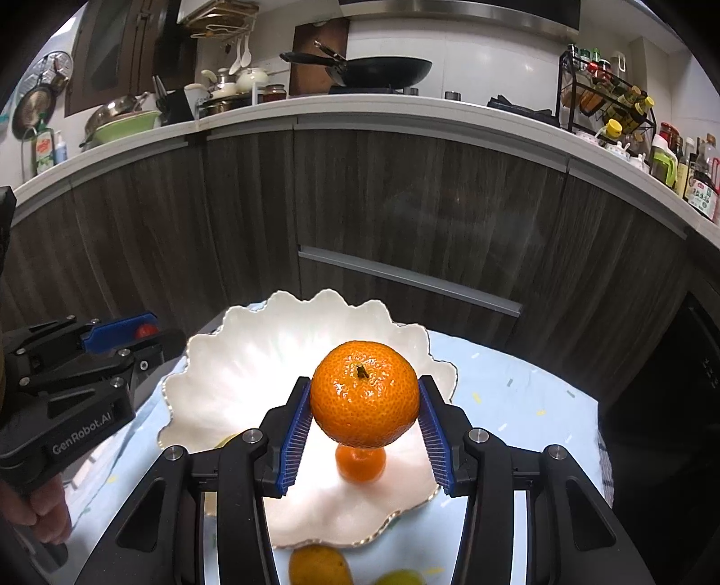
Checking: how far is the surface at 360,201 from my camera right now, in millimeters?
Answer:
580mm.
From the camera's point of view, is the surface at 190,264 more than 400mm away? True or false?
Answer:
True.
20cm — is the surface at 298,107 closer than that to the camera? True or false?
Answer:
False.
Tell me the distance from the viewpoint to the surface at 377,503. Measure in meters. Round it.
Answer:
0.19m.
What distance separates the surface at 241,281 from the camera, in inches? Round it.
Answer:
36in.
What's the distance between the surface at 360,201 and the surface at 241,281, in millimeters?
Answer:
559mm.
